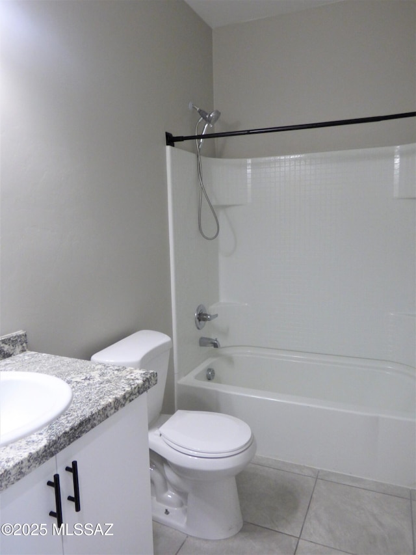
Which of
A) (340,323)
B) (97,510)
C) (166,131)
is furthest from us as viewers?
(340,323)

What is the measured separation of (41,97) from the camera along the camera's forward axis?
1509mm

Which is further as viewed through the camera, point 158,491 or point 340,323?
point 340,323

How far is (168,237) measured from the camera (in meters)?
2.41

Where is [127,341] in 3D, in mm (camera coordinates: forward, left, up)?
(1871, 360, -286)

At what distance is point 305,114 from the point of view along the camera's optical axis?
281cm

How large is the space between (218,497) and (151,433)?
0.39m

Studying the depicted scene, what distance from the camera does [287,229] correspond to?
2875mm

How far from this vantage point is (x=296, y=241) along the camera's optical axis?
2.86 meters

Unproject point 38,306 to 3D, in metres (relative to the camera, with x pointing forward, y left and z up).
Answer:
(1.53, 0.62, -0.11)

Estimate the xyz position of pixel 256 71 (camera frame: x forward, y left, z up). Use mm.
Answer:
(2904, -335, 1419)

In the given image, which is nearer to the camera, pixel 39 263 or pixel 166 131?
pixel 39 263

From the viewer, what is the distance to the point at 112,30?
189 cm

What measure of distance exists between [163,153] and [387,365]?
74.3 inches

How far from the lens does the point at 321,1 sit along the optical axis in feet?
8.60

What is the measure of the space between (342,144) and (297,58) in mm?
655

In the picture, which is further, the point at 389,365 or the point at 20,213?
the point at 389,365

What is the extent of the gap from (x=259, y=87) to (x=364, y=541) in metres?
2.69

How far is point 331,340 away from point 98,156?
190cm

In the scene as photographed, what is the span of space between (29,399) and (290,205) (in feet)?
7.10

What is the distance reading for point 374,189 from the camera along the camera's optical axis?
2623mm

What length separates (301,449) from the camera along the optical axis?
2.28 m

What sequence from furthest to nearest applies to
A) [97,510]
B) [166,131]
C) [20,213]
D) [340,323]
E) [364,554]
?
[340,323]
[166,131]
[364,554]
[20,213]
[97,510]
